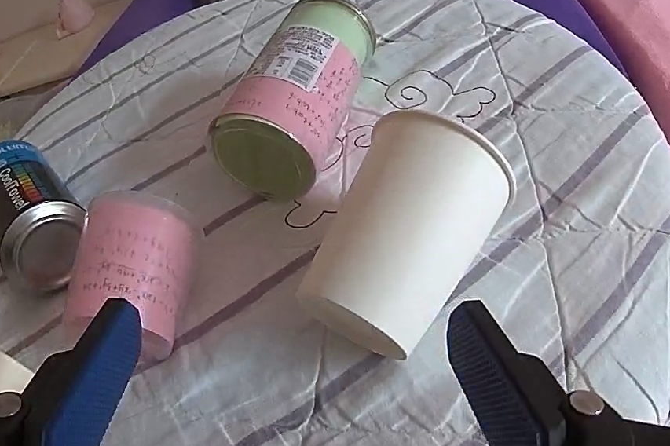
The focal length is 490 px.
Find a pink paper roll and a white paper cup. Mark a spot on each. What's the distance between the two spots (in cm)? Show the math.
Pink paper roll: at (137, 251), depth ≈ 22.1 cm
White paper cup: at (429, 191), depth ≈ 18.3 cm
Gap across the image ≈ 13.0 cm
Depth gap = 22.1 − 18.3 = 3.8 cm
Straight-line distance = √(gap across the image² + depth gap²) = √(13.0² + 3.8²) = 13.5 cm
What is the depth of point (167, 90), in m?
0.412
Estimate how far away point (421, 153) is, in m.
0.190
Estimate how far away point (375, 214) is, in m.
0.186
